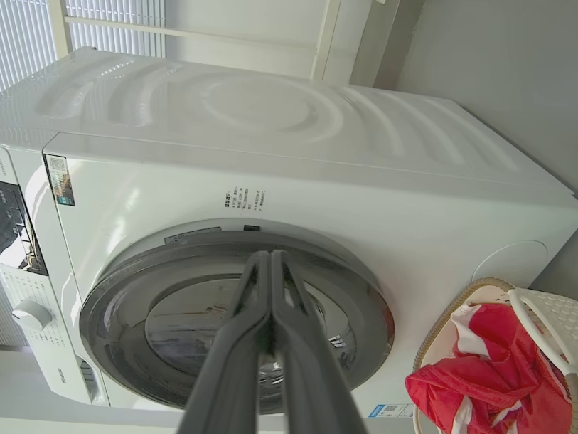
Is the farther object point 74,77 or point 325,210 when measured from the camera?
point 74,77

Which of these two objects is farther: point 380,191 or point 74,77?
point 74,77

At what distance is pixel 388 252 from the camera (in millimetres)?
488

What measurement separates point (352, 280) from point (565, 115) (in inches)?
16.49

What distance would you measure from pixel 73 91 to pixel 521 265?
27.94 inches

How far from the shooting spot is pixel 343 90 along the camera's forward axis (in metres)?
0.717

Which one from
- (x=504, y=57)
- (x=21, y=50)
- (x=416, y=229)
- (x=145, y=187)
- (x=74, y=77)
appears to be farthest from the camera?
(x=21, y=50)

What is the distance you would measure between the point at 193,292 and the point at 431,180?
35.3cm

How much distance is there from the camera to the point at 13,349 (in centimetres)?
187.7

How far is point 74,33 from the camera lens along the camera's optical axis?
1.071m

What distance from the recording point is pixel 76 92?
49.7cm

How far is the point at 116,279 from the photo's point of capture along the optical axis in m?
0.422

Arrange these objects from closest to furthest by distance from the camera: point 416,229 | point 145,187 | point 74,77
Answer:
point 145,187, point 416,229, point 74,77

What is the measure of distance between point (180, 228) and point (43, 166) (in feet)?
0.566

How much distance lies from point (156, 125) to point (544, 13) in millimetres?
657

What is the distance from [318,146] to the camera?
48.2 centimetres

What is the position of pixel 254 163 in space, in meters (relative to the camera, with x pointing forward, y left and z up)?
(0.420, 0.042, 0.065)

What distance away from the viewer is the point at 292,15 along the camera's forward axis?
1.127m

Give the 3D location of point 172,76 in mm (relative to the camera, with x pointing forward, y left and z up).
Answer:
(626, 218, 262)

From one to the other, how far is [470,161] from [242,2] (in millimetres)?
926

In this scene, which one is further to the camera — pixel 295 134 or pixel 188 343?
pixel 188 343

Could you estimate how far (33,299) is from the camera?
0.513m

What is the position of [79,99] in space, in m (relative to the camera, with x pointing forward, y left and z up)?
(0.482, 0.308, 0.173)
